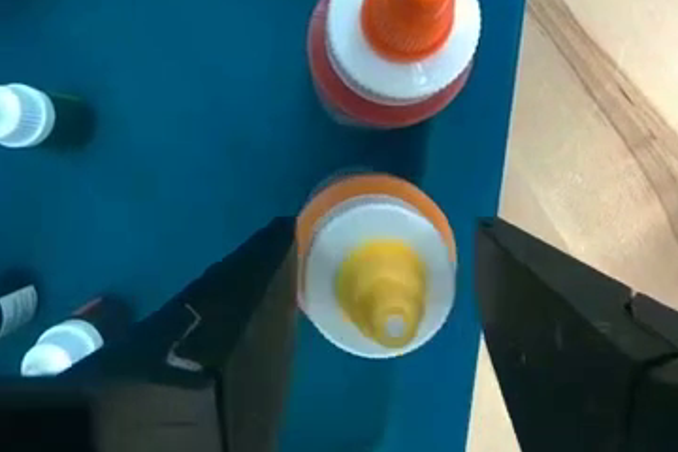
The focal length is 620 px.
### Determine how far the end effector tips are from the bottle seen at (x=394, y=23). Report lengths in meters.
0.039 meters

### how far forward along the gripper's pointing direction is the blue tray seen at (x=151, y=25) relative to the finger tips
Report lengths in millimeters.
110 millimeters

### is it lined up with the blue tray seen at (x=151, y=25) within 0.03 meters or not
No

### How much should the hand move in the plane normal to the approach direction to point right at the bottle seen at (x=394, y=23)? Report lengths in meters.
Left: 0.002 meters / up: 0.039 meters

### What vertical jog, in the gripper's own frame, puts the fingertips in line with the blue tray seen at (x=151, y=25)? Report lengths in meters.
Up: 0.021 meters

